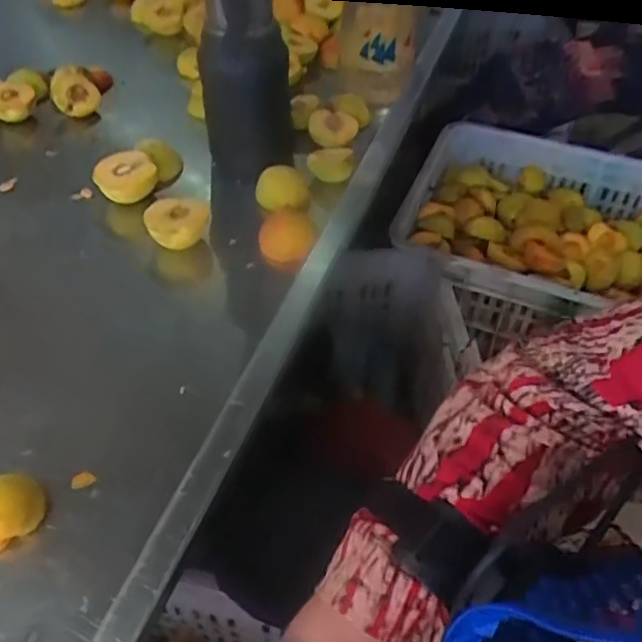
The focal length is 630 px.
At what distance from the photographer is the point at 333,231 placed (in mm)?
727

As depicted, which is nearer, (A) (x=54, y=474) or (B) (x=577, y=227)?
(A) (x=54, y=474)

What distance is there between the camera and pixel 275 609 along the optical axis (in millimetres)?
490

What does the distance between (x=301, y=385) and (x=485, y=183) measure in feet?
1.184

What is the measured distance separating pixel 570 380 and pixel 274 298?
1.122ft

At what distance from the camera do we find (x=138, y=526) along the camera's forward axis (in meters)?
0.461

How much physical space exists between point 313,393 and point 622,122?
547mm

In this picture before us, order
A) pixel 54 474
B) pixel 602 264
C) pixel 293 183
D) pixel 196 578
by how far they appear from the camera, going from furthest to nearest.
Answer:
pixel 602 264 > pixel 293 183 > pixel 196 578 > pixel 54 474

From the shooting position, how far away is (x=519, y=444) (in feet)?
0.960

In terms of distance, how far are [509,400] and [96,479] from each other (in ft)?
1.080

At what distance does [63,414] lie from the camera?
524 millimetres

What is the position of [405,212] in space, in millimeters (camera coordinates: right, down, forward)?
(113, -145, 842)

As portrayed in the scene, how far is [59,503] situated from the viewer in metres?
0.469

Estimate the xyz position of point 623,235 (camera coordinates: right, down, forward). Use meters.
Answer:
(0.378, -0.106, 0.785)

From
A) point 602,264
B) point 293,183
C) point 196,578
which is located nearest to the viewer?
point 196,578

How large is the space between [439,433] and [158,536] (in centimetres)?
20.4

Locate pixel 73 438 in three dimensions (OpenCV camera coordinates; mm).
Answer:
(-201, 95, 511)

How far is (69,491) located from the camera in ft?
1.553

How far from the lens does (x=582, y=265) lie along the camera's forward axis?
770mm

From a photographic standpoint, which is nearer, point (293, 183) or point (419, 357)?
point (293, 183)

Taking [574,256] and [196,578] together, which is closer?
[196,578]

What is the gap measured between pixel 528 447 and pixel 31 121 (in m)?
0.762

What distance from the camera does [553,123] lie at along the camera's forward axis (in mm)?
768
